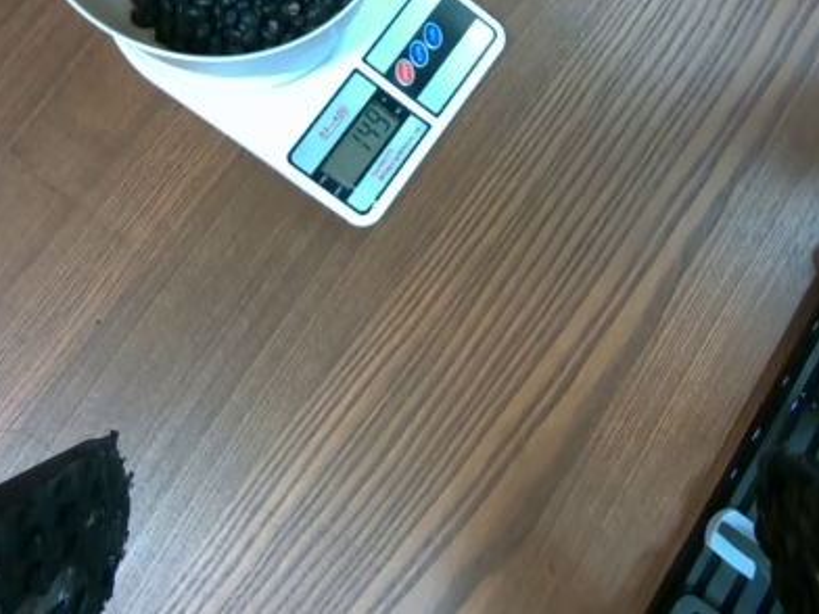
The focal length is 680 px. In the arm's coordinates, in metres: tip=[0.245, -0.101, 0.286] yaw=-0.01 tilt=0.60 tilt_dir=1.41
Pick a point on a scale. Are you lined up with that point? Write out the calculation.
Scale: pixel (341, 126)
Where the gripper would land if lowered vertically: (399, 369)
Gap right in the picture ≈ -0.036 m
Gap up in the picture ≈ 0.138 m
Picture right, in the arm's axes = (cos(yaw), sin(yaw)) = (cos(-0.01), sin(-0.01)) = (1.000, -0.010)
Picture up, in the arm's axes = (-sin(yaw), cos(yaw)) = (0.010, 1.000)
Move = gap right × picture right + gap up × picture up = -0.036 × (1.000, -0.010) + 0.138 × (0.010, 1.000) = (-0.035, 0.138) m
Goal = tip + move = (0.245, -0.101) + (-0.035, 0.138) = (0.210, 0.037) m
Length of the move = √((-0.035)² + 0.138²) = 0.142 m
Lined up (within 0.02 m)? 0.142 ≥ 0.02, so no
